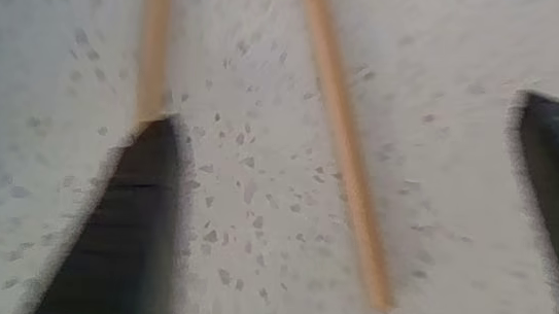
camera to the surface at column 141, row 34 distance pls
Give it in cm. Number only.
20.5
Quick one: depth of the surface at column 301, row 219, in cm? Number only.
19.8
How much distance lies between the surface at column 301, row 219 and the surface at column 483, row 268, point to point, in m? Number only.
0.058
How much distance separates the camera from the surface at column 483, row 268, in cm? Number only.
20.3
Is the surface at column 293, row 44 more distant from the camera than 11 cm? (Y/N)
Y
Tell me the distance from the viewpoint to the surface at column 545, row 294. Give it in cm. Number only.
20.3
